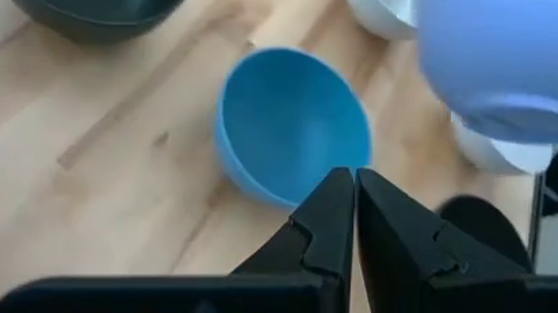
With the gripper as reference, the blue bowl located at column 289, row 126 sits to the left.
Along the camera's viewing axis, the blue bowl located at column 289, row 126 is 43cm out.
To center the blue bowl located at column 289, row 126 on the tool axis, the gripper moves 4cm to the left and 11cm down.
